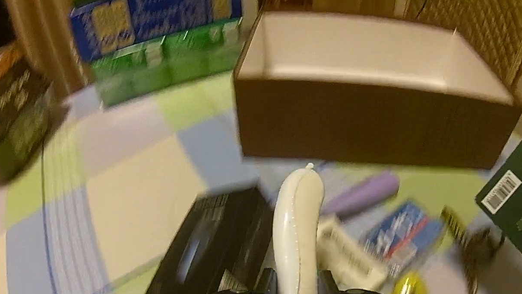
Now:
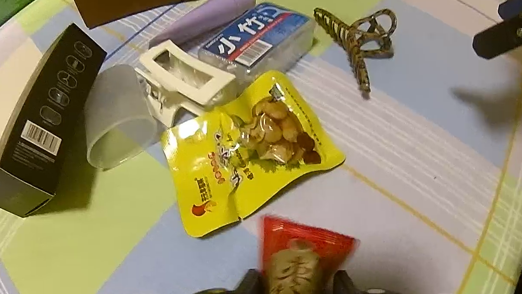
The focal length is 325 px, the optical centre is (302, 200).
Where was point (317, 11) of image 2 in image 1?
[446, 209]
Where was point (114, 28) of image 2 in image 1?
[268, 166]
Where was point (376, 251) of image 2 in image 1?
out of view
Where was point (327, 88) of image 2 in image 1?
[445, 285]
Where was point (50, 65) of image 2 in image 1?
[240, 219]
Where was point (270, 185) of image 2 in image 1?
out of view
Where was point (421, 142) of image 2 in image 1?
out of view
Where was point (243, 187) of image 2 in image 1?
out of view
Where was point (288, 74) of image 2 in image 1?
[419, 268]
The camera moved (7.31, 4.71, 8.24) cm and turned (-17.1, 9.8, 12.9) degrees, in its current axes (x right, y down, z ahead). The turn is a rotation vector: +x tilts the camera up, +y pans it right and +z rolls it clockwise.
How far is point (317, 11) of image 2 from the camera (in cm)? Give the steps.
Match in image 1: (446, 209)
Lens distortion: too large to triangulate
Depth: about 24.6 cm
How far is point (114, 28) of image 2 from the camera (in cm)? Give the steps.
Match in image 1: (268, 166)
Lens distortion: too large to triangulate
Depth: about 25.3 cm
